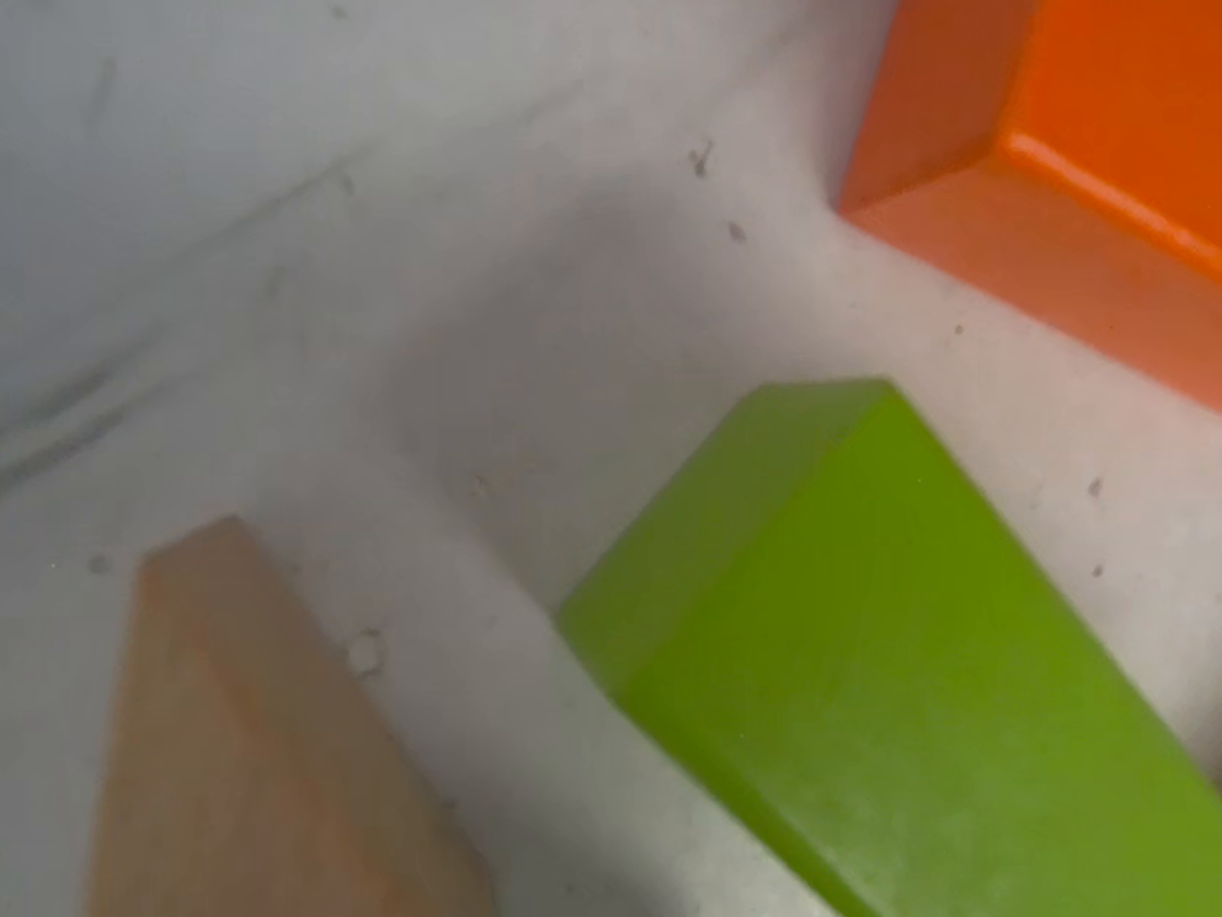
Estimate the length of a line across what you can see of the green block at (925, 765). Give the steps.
Real size: about 2.9 cm
Opposite edges: (812, 885), (1072, 610)
Size in the image = sqrt((1072 - 812)^2 + (885 - 610)^2) = 378 px
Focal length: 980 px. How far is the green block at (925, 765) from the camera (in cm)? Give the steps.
Distance from the camera = focal length * real size / size in the image = 980 * 2.9 / 378 = 7.5 cm
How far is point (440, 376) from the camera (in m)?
0.089
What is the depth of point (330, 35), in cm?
8.2
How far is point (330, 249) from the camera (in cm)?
8.4
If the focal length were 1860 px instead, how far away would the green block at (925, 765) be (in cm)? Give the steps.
Distance from the camera = focal length * real size / size in the image = 1860 * 2.9 / 378 = 14.3 cm
